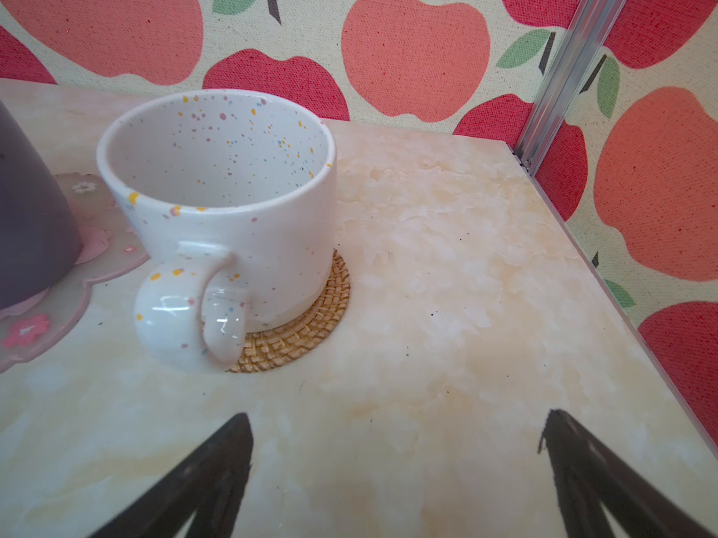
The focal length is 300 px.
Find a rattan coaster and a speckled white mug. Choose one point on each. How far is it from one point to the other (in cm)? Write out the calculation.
Rattan coaster: pixel (273, 348), depth ≈ 17.4 cm
Speckled white mug: pixel (216, 162), depth ≈ 17.2 cm
Offset across the image ≈ 10.4 cm
Depth offset = 17.4 − 17.2 = 0.2 cm
Total distance = √(offset across the image² + depth offset²) = √(10.4² + 0.2²) = 10.4 cm
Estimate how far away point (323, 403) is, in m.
0.164
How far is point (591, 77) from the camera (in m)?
0.389
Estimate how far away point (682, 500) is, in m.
0.165
